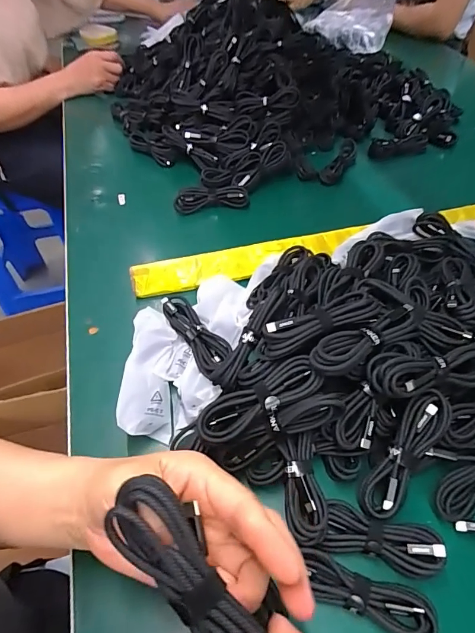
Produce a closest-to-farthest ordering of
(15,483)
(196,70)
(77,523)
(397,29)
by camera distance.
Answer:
(77,523) < (15,483) < (196,70) < (397,29)

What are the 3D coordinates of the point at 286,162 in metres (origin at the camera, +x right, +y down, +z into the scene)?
(0.082, -0.252, 0.651)

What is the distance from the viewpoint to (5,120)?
2.788 ft

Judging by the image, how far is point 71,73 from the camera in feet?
2.919

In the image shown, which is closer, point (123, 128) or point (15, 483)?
point (15, 483)

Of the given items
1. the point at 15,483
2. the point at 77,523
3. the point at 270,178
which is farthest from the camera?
the point at 270,178

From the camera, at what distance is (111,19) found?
1199mm

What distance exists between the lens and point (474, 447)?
0.325 metres

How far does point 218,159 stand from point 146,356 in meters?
0.407

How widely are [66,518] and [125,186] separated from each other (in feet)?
1.777

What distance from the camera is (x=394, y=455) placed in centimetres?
30.7

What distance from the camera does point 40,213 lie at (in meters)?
1.494

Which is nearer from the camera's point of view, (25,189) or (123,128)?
(123,128)

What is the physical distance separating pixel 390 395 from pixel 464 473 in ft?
0.327

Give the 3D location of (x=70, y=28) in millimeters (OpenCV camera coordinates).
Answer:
(-484, -836, 1201)

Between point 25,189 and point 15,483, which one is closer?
point 15,483

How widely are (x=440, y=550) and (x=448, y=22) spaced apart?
1.353 meters

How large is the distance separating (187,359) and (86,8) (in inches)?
49.05

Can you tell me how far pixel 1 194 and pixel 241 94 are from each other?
0.725 meters

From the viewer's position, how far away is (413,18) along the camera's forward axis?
112.8 cm

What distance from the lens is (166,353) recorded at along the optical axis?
40.4 centimetres

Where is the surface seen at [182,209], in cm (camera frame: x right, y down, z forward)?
(-8.3, -16.3, 61.1)

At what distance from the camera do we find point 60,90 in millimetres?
881
